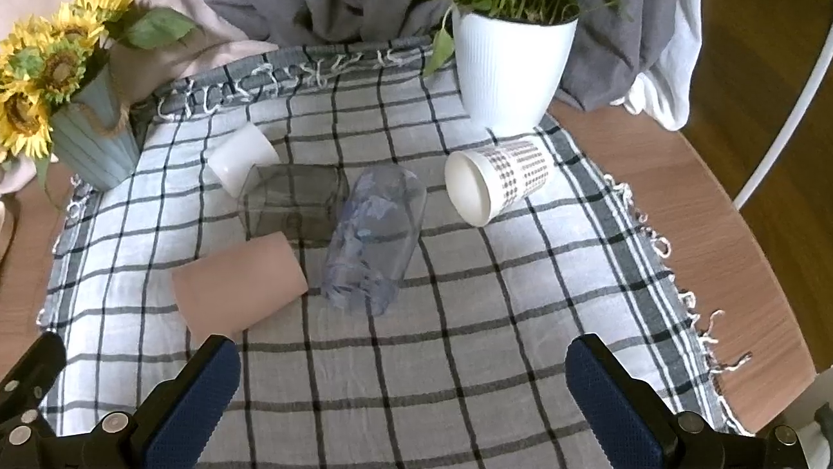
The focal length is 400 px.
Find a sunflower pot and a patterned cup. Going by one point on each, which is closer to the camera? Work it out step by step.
Sunflower pot: pixel (93, 136), depth ≈ 38.5 cm
Patterned cup: pixel (486, 180), depth ≈ 33.6 cm
Compare the depths: 33.6 < 38.5
Answer: patterned cup
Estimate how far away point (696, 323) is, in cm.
30.4
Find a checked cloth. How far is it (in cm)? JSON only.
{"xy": [415, 442], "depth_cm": 27.0}
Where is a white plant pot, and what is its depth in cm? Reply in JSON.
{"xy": [508, 64], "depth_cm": 37.8}
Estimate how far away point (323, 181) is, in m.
0.368
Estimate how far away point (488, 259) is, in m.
0.364
